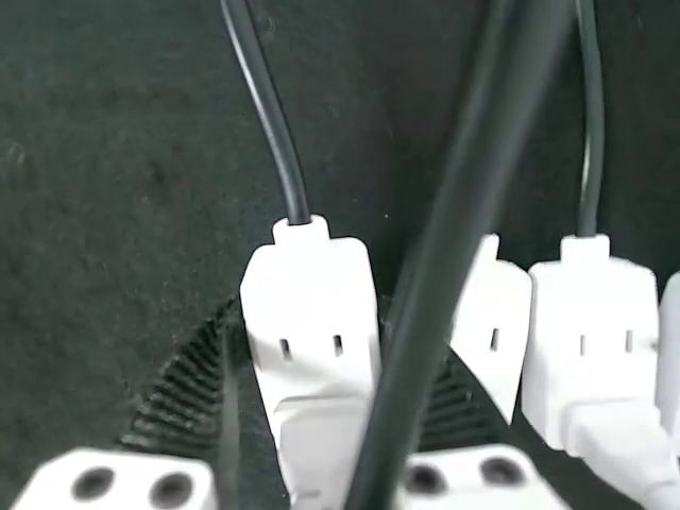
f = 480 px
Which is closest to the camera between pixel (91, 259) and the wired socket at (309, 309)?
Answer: wired socket at (309, 309)
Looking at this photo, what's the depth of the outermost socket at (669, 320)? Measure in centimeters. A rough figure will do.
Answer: 13
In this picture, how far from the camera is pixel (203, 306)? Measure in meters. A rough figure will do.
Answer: 0.15
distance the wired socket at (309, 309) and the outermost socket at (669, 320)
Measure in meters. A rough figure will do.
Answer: 0.10
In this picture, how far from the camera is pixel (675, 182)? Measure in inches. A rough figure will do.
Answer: 6
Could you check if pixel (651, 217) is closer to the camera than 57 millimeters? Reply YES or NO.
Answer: NO
